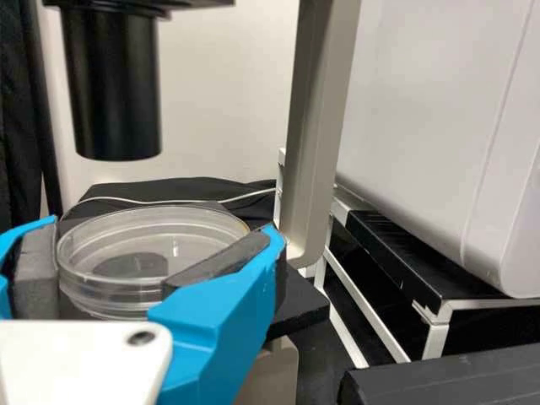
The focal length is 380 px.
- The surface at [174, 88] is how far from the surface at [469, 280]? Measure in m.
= 0.901
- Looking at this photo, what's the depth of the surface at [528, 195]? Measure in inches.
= 9.8
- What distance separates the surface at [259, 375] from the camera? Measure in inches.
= 10.6
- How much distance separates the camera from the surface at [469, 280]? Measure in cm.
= 31.2
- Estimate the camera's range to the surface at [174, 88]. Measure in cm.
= 102.4
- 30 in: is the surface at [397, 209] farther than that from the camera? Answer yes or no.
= No.
